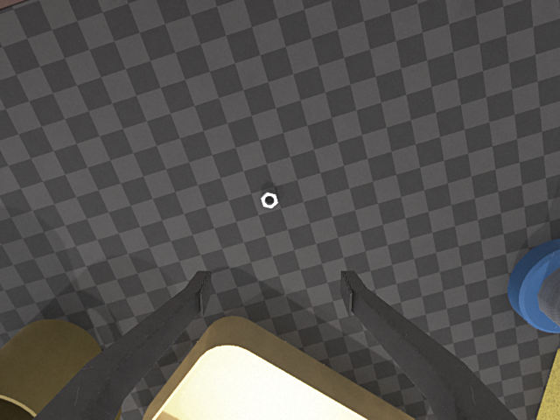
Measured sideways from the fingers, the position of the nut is 0.3 inches to the left.
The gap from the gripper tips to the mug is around 9.9 inches.
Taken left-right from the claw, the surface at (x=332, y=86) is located 1.8 inches to the right.
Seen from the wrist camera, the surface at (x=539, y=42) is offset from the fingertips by 8.1 inches to the right.
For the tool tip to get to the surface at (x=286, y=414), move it 0.4 inches to the right, 9.2 inches down and 6.3 inches forward.
